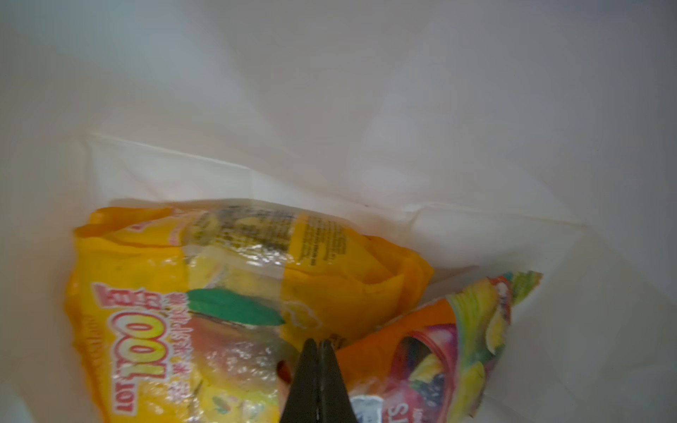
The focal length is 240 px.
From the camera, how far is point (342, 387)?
0.066 meters

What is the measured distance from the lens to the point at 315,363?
7.7 centimetres

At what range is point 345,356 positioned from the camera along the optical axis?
123mm

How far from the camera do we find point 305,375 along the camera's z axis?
0.233 ft

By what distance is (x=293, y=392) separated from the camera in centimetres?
6.4

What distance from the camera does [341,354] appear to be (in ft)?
0.405

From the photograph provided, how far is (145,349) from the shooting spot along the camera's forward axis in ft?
0.450

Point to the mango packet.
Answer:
[226,293]
